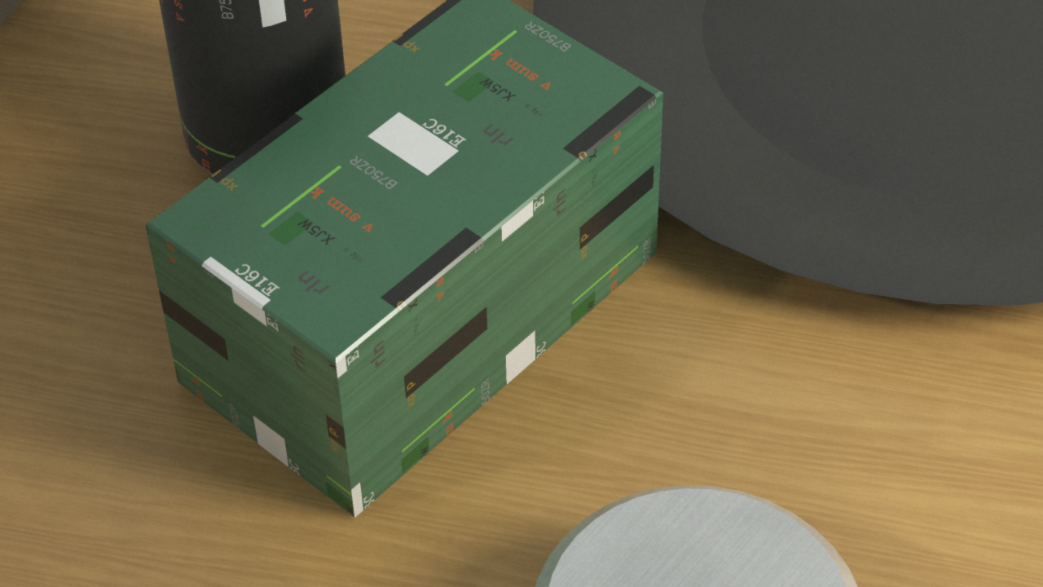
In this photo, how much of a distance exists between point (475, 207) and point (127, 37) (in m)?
0.200

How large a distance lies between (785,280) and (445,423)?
11.7 cm

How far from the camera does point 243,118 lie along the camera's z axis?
0.694 m

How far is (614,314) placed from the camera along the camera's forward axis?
2.249 feet

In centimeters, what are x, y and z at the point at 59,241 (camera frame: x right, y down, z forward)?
(-14.2, -1.6, 70.8)

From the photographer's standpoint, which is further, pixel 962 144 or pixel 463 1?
pixel 962 144

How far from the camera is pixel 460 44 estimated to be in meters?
0.661

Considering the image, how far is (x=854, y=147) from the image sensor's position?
0.723m

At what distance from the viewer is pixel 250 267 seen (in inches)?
23.89

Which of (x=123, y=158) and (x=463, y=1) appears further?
(x=123, y=158)

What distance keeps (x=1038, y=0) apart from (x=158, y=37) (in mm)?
294

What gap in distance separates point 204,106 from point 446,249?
0.123 metres

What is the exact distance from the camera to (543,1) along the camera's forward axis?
746 millimetres

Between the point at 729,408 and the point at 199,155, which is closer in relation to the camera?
the point at 729,408

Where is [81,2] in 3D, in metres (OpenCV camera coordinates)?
(-0.149, -0.099, 0.779)

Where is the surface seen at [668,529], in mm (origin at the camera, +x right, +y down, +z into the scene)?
(38, 61, 592)

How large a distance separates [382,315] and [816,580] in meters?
0.130

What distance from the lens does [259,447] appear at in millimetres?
655

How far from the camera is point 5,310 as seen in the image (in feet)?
2.264

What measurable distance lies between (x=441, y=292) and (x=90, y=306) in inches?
5.34

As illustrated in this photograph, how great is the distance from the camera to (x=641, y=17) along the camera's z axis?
2.476 ft
